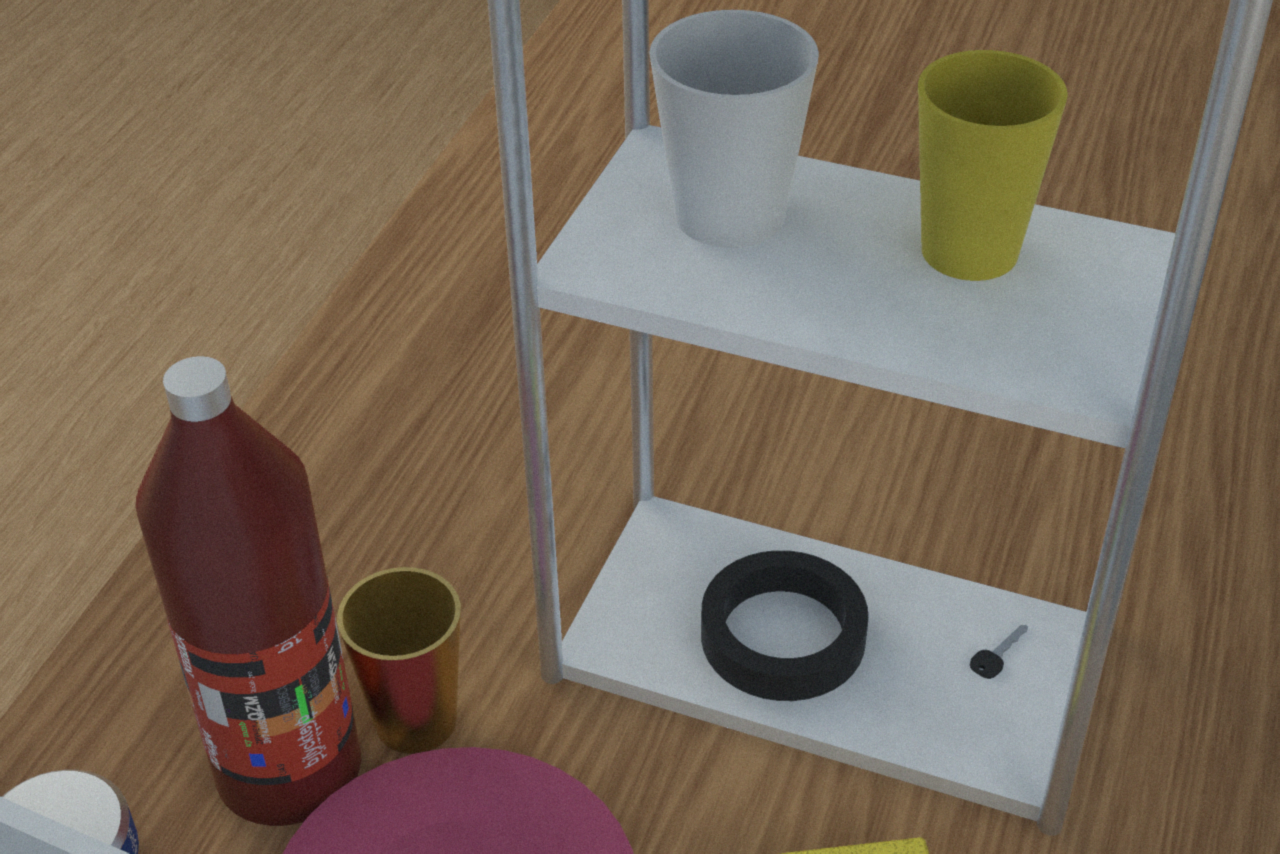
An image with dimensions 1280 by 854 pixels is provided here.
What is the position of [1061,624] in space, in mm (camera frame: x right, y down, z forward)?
(268, 125, 1136)

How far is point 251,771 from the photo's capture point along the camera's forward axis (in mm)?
1013

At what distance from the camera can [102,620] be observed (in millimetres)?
1167

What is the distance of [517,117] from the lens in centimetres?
84.1

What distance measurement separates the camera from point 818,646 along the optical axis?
112.5 cm

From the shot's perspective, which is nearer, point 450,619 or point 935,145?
point 935,145

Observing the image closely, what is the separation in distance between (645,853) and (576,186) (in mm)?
668

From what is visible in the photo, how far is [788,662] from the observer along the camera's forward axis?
1085 mm

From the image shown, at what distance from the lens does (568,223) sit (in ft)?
3.129

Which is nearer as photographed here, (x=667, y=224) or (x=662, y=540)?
(x=667, y=224)

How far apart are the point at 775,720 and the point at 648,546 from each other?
0.540ft

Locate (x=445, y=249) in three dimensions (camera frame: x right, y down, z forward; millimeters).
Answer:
(-159, -145, 1458)

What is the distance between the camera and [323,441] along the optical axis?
1.291 metres

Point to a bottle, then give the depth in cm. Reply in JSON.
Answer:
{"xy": [247, 602], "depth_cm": 91.8}

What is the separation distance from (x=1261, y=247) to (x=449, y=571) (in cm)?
71.9

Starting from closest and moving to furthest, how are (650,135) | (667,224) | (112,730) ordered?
(667,224)
(650,135)
(112,730)

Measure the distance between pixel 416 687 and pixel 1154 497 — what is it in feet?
1.760

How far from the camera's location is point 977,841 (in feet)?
3.391
